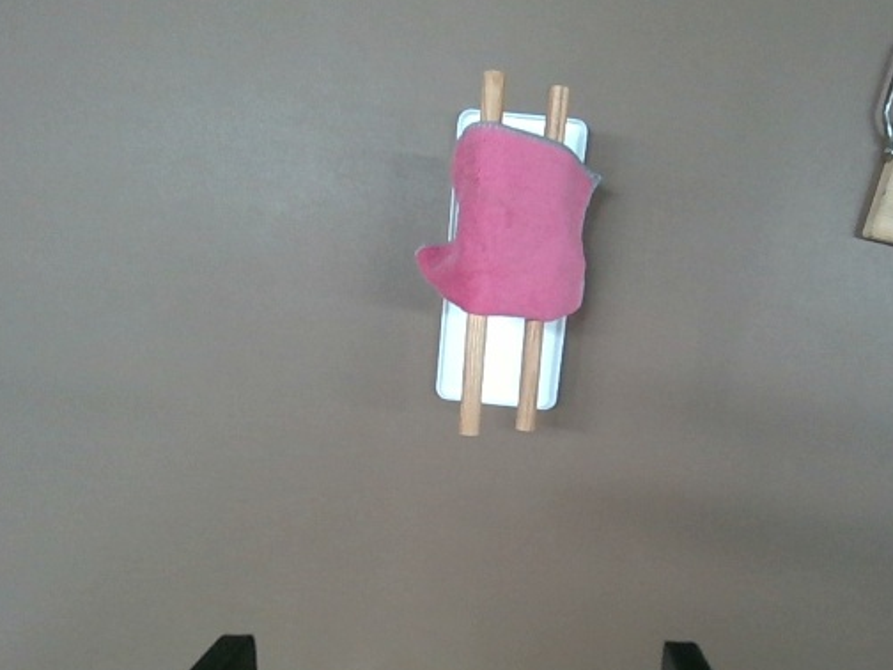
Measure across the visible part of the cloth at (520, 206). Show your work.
Real size ≈ 12.1 cm
Edge pixels: (487, 314), (542, 139)
Apparent size = √((542 − 487)² + (314 − 139)²) = 183 px
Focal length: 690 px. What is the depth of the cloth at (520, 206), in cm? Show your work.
Distance = focal length × real size ÷ apparent size = 690 × 12.1 ÷ 183 = 45.6 cm
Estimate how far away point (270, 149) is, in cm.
57.5
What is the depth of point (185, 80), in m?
0.57
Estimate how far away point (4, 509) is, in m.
0.65
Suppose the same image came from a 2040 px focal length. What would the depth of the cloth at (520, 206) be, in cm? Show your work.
Distance = focal length × real size ÷ apparent size = 2040 × 12.1 ÷ 183 = 134.9 cm
